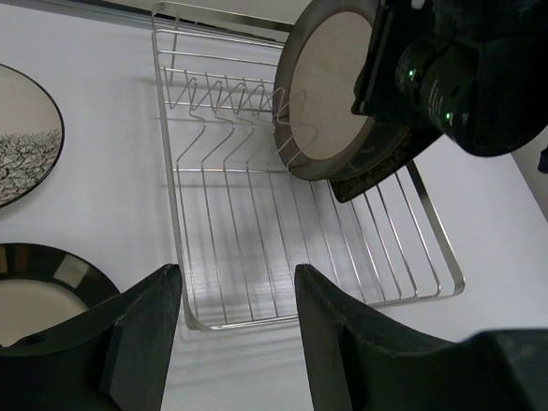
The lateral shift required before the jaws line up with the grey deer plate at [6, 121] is 11.0 in to the left.
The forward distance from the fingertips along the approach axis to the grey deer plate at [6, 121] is 11.2 in.
